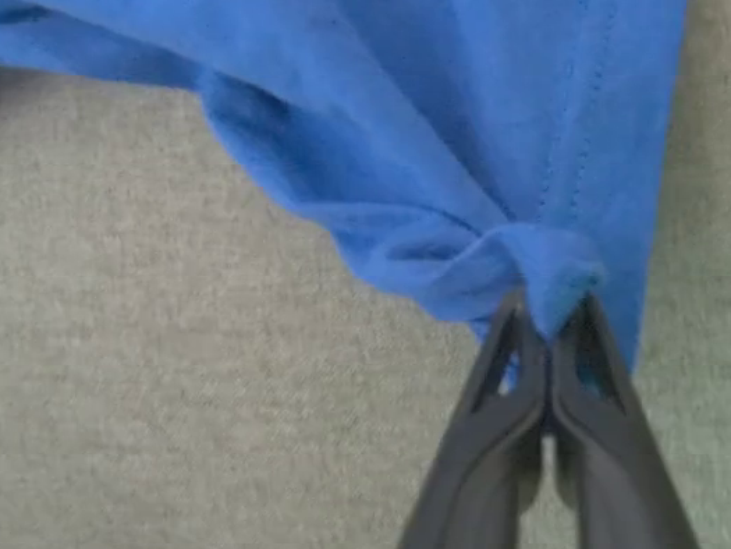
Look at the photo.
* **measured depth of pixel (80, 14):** 15.6 centimetres
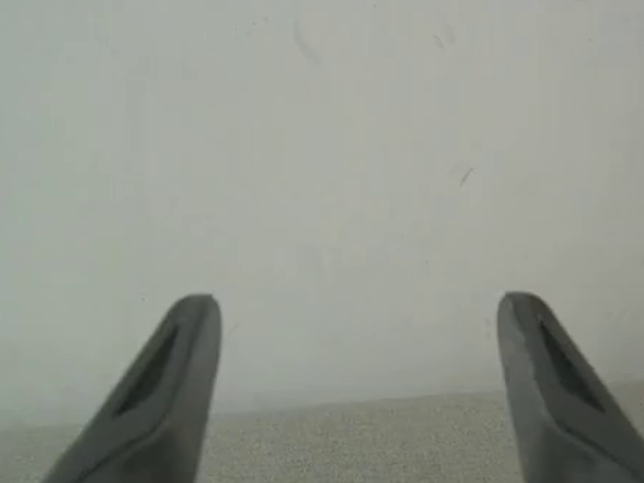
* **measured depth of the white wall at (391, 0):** 50.2 centimetres
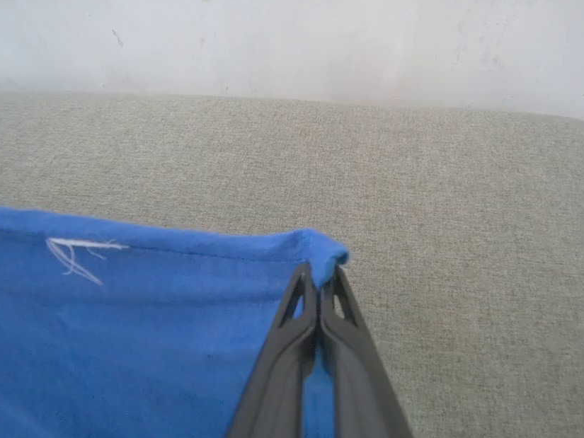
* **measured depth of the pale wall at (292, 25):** 38.6 centimetres
